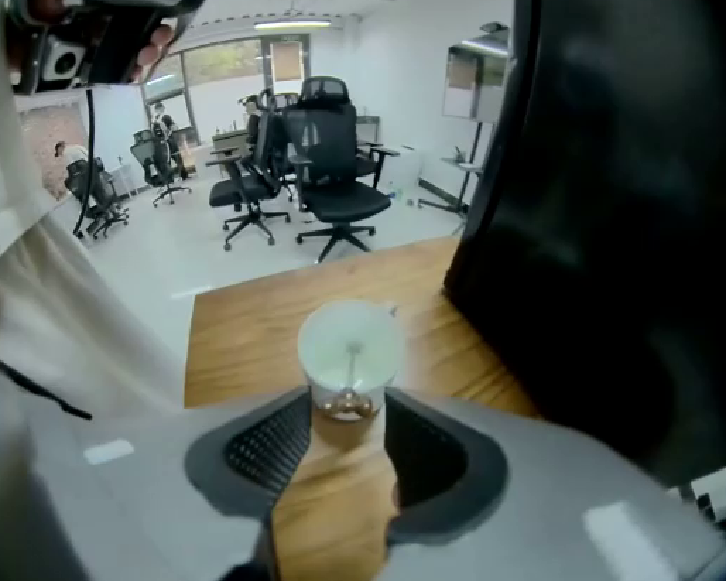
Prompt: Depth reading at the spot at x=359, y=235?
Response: Around 177 cm.

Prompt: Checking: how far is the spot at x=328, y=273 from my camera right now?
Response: Around 34 cm.

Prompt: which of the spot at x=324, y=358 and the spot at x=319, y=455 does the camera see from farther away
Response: The spot at x=319, y=455.

